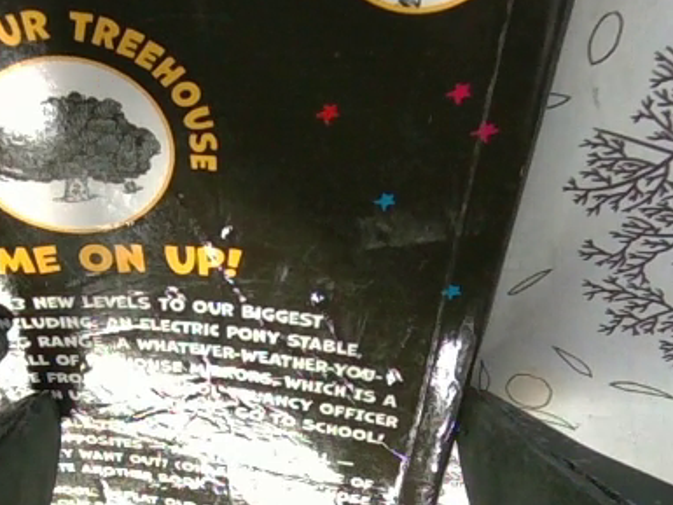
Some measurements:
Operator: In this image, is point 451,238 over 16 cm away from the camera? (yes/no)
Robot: No
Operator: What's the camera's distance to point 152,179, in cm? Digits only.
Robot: 10.8
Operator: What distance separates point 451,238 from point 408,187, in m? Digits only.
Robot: 0.011
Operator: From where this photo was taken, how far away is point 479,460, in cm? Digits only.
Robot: 13.5
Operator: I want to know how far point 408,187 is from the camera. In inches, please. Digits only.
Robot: 4.2
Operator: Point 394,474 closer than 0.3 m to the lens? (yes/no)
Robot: Yes
